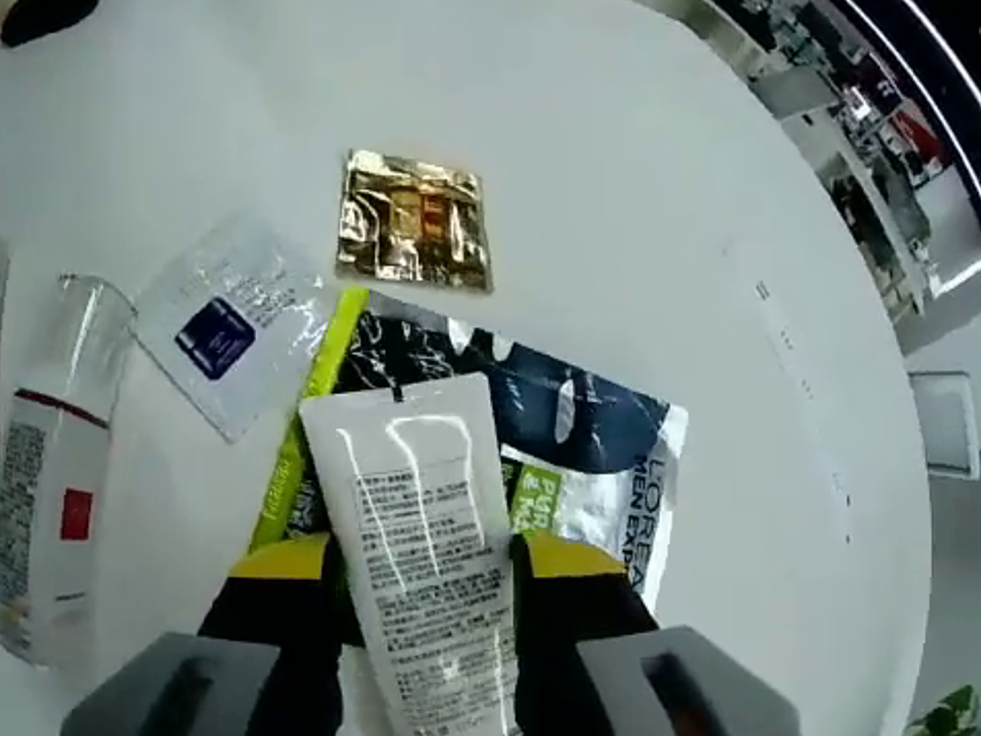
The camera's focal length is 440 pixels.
> Grasp planning: width of the gold sachet at 421,219 (centimeters)?
Maybe 6.3 cm.
> Can you measure the blue label at 235,326 to the white tube at 409,514 (centimeters)?
About 8.5 cm apart.
> Range to the blue label at 235,326 (centimeters)?
14.0 cm.
